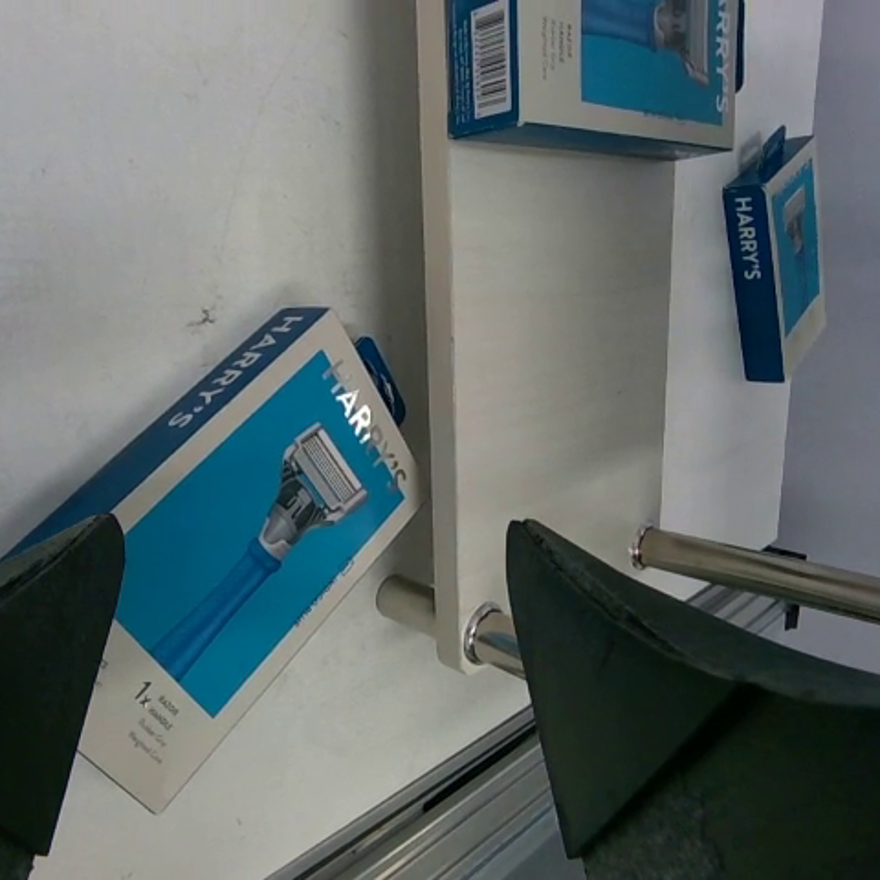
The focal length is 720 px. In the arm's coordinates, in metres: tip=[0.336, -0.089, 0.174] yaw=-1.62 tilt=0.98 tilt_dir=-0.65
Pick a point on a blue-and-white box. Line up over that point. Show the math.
Blue-and-white box: pixel (257, 499)
Spot straight below the gripper: (57, 449)
Gap right in the picture ≈ 0.068 m
Gap up in the picture ≈ -0.022 m
Picture right, in the arm's axes = (cos(yaw), sin(yaw)) = (cos(-1.62), sin(-1.62)) = (-0.049, -0.999)
Picture up, in the arm's axes = (-sin(yaw), cos(yaw)) = (0.999, -0.049)
Move = gap right × picture right + gap up × picture up = 0.068 × (-0.049, -0.999) + (-0.022) × (0.999, -0.049) = (-0.025, -0.067) m
Goal = tip + move = (0.336, -0.089) + (-0.025, -0.067) = (0.311, -0.156) m
Length of the move = √((-0.025)² + (-0.067)²) = 0.072 m
Lined up before moving (within 0.02 m)? 0.072 ≥ 0.02, so no
